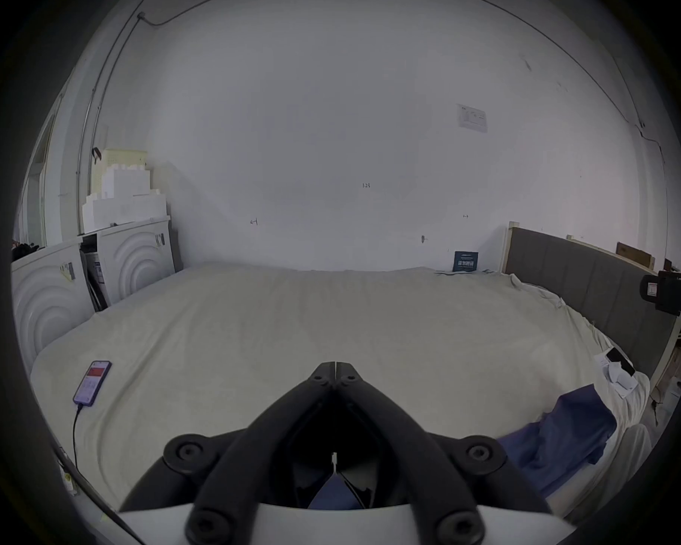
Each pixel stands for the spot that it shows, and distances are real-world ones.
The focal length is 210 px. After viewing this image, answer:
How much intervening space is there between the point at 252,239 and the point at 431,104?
135.0cm

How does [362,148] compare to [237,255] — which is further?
[237,255]

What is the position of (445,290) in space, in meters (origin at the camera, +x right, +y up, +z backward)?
(0.457, -0.079, -0.852)

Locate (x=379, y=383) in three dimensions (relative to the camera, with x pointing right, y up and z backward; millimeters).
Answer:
(82, -229, -394)

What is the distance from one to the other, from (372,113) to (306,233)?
0.79 meters

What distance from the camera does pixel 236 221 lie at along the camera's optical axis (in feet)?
3.80

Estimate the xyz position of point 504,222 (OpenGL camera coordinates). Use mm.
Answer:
(1081, 326, -1100)

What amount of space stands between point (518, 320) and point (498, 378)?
1.114ft

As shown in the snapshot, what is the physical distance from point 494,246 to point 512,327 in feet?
2.73

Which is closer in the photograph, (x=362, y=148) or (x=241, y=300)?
(x=241, y=300)

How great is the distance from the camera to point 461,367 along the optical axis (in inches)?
16.53

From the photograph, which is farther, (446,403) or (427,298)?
(427,298)

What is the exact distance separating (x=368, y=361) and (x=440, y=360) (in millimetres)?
178

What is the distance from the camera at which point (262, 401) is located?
0.33 m

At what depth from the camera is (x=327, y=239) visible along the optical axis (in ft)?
3.87

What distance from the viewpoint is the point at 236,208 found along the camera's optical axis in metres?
1.14

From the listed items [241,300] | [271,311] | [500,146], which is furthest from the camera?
[500,146]

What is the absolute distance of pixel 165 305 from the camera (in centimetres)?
61.4

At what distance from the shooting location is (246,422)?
28.3 cm

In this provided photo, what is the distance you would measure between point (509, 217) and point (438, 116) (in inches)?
30.89

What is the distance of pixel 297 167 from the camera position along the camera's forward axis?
1060 millimetres

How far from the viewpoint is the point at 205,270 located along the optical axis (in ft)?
3.44

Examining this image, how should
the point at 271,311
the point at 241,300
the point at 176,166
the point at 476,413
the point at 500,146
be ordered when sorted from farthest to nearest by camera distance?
the point at 176,166 → the point at 500,146 → the point at 241,300 → the point at 271,311 → the point at 476,413
